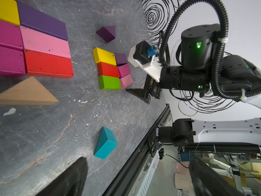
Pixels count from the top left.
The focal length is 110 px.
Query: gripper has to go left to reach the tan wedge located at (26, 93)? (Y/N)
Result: Y
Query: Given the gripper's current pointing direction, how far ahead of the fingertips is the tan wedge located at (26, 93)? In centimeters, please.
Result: 5.1
